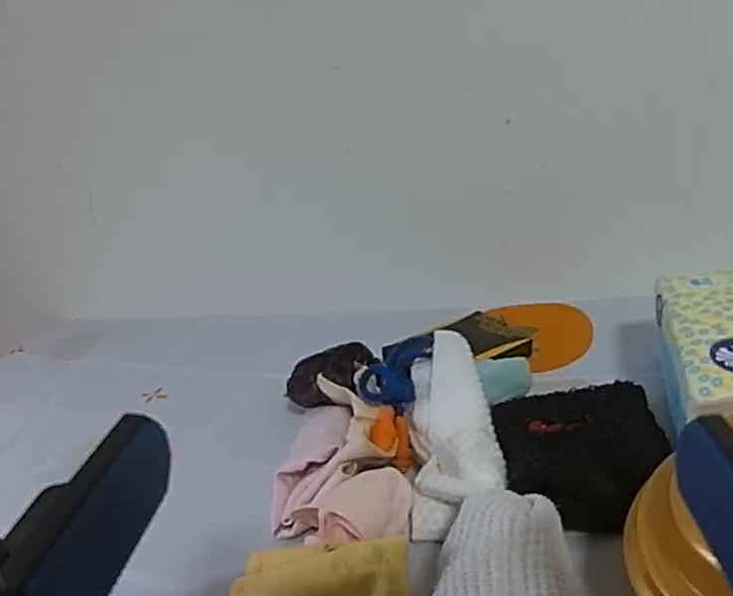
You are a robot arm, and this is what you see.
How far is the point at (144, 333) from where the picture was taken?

501 mm.

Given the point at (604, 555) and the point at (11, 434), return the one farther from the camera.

The point at (11, 434).

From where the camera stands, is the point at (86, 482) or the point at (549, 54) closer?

The point at (86, 482).

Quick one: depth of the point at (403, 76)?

392 mm.

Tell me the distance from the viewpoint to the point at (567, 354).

356 mm.

